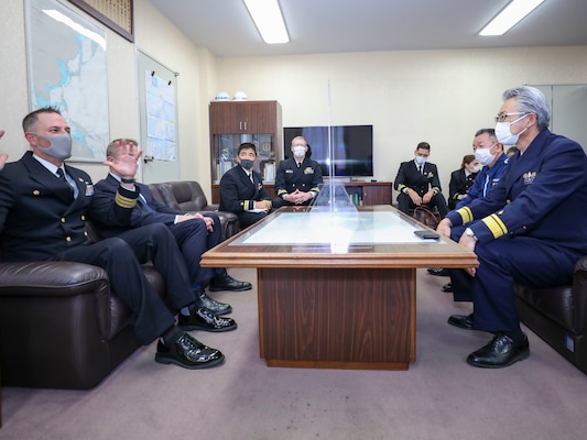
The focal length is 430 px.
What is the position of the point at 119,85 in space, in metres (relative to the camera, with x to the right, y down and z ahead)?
(-1.45, -1.13, 3.59)

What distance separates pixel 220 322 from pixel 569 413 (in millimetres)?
1535

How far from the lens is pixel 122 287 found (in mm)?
1736

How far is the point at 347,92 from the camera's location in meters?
6.03

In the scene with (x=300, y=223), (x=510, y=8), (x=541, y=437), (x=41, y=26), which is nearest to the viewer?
(x=541, y=437)

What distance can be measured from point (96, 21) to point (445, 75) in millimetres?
4491

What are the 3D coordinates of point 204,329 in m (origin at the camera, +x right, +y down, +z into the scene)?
(-0.47, 0.58, 2.27)

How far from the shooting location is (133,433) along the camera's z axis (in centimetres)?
135

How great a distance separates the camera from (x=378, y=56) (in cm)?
598

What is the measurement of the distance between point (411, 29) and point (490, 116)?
70.6 inches

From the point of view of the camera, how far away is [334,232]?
1.83 metres

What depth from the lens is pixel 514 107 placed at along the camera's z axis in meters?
2.06

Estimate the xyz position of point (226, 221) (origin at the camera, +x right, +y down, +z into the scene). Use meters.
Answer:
(-0.56, 0.01, 3.61)

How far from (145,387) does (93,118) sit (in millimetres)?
2238

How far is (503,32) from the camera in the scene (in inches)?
204

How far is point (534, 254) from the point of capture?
1.86 m

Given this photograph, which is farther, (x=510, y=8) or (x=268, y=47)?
(x=268, y=47)

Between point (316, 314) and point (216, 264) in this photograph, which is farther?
point (316, 314)

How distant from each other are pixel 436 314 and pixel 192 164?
3.76 metres

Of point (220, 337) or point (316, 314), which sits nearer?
point (316, 314)

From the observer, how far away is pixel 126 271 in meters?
1.74

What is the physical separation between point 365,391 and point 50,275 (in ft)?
3.97

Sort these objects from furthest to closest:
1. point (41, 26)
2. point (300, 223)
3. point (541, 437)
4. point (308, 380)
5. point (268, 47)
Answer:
point (268, 47) > point (41, 26) > point (300, 223) > point (308, 380) > point (541, 437)
